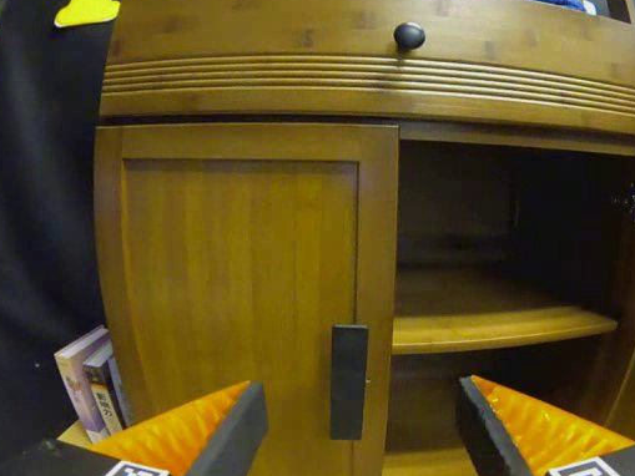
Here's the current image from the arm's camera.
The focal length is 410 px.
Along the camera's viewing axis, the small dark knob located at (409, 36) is 28.1 cm out.
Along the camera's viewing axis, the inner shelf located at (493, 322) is 39.4 cm out.
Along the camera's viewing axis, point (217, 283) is 35.7 cm out.
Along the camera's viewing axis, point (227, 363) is 37.5 cm out.
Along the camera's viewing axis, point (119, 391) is 53.4 cm out.
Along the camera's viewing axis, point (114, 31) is 30.9 cm out.
